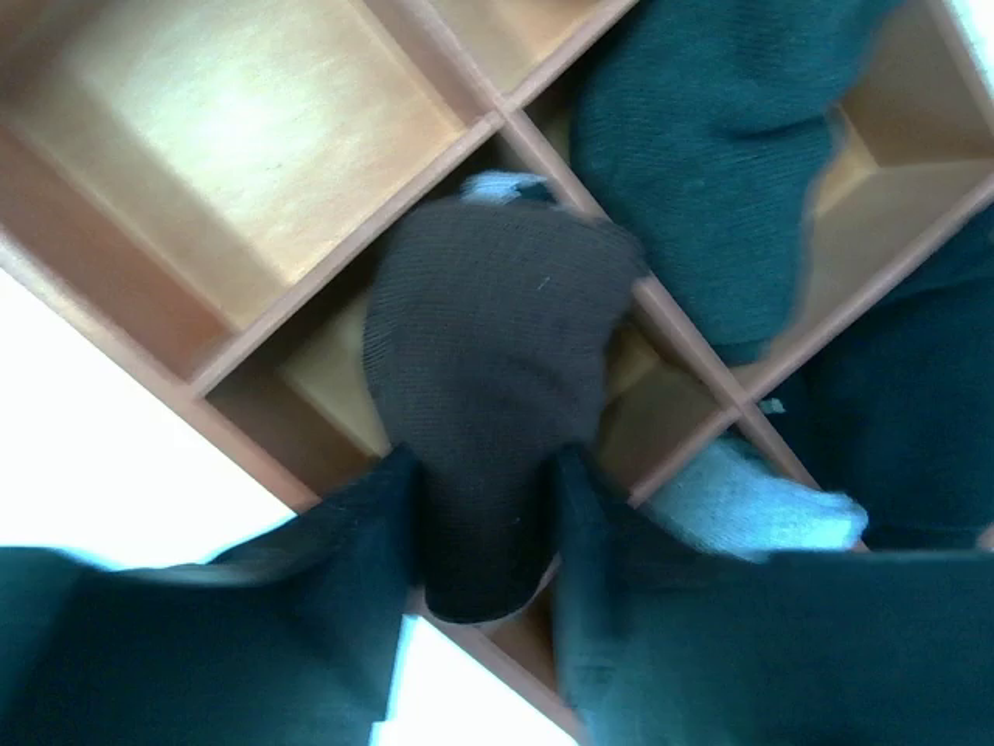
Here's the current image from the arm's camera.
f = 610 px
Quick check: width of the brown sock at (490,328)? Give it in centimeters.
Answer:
Roughly 4.8 cm
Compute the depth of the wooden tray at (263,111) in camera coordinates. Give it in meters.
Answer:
Roughly 0.147 m
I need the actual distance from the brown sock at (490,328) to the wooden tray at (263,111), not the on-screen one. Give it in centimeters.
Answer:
Roughly 8.5 cm
